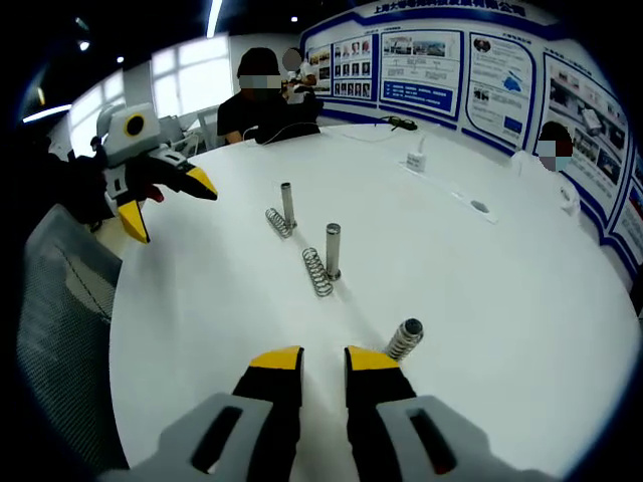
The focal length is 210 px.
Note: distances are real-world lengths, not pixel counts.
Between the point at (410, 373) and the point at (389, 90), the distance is 294.7 cm.
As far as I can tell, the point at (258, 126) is 55.2 cm from the camera.
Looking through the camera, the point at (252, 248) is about 23.4 cm away.
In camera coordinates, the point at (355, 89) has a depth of 253.5 cm.
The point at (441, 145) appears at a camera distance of 65.9 cm.
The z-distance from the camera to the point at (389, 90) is 205.4 cm.
